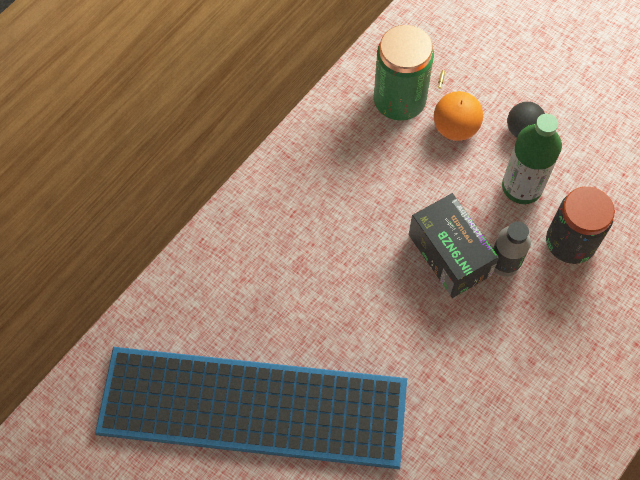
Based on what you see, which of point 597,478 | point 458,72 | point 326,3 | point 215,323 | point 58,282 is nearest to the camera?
point 597,478

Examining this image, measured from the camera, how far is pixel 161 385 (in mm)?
1397

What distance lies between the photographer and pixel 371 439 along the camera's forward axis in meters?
1.362

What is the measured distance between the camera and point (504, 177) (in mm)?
1518

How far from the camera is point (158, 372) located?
55.29 inches

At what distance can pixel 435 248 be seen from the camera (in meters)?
1.418

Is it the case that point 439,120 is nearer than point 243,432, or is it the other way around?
point 243,432

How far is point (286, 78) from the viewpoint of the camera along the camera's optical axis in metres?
2.122

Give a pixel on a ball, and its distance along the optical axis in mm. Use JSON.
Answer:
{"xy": [523, 116], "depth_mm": 1524}

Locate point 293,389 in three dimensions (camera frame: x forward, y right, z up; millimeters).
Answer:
(1392, -38, -215)

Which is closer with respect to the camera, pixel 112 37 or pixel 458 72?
pixel 112 37

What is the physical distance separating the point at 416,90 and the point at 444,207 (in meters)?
0.199

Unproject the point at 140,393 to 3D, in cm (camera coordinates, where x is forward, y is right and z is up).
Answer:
(139.5, -25.8, -22.1)

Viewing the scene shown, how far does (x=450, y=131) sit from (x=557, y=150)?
0.192 meters

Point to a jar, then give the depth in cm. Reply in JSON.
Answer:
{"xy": [403, 72], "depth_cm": 146.4}

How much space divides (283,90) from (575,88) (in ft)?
2.428

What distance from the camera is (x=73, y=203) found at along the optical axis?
66.08 inches

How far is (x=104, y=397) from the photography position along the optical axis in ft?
4.571

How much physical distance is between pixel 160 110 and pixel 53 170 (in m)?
0.257
